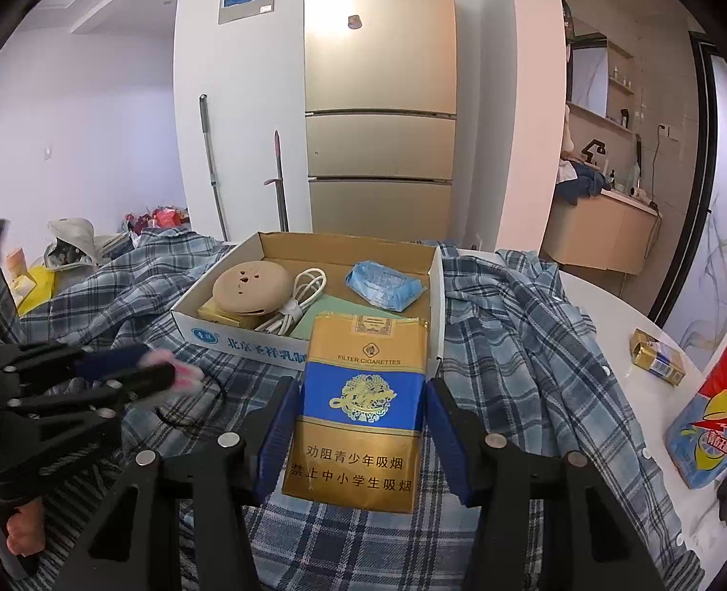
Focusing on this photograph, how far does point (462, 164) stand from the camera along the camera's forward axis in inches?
55.87

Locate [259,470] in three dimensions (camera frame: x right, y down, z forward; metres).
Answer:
(-0.027, 0.045, 0.063)

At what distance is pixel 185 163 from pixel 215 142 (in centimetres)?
25.3

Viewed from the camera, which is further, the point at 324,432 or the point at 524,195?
the point at 524,195

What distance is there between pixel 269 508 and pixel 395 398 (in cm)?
11.5

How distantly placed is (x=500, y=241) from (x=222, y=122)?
1.570m

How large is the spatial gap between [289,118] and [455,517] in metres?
1.643

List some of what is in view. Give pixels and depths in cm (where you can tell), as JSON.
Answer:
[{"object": "white cable", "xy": [297, 299]}, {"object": "fridge", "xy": [379, 132], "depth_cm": 90.4}, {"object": "box", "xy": [312, 256], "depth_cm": 38.1}, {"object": "round tan cushion", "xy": [252, 287], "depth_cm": 27.1}, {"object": "blue packet", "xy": [384, 283], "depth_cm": 30.9}, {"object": "white table", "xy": [614, 314]}]

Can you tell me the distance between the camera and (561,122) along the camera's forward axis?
0.847 metres

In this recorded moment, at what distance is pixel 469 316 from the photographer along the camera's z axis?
29.1 centimetres

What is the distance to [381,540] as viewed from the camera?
124mm

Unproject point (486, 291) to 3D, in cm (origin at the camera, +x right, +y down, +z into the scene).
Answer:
(13.8, -0.6, 31.1)

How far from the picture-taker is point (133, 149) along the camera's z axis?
2051mm

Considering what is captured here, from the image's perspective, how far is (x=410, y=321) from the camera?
5.23 inches

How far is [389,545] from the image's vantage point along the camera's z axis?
12.1 centimetres

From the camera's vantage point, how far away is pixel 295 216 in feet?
5.316

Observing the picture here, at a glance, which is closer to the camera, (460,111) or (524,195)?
(524,195)

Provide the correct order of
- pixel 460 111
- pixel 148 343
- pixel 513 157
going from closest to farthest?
pixel 148 343 < pixel 513 157 < pixel 460 111
